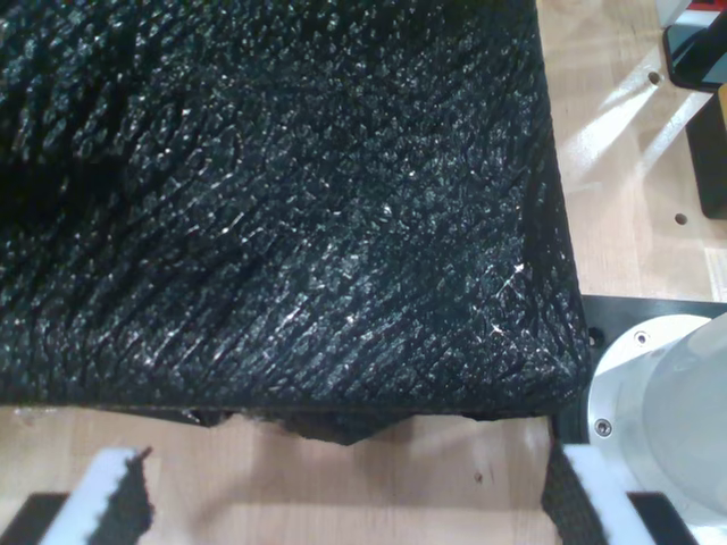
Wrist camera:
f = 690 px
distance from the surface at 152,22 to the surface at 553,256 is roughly 21cm
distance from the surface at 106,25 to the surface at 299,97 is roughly 9cm
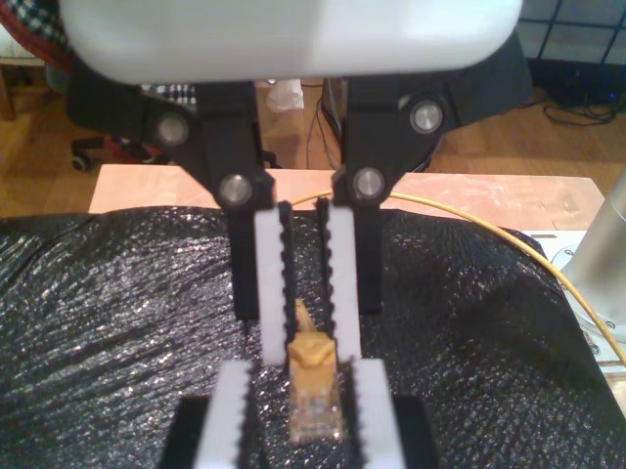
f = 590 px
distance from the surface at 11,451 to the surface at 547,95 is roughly 249cm
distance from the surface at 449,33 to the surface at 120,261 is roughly 42cm
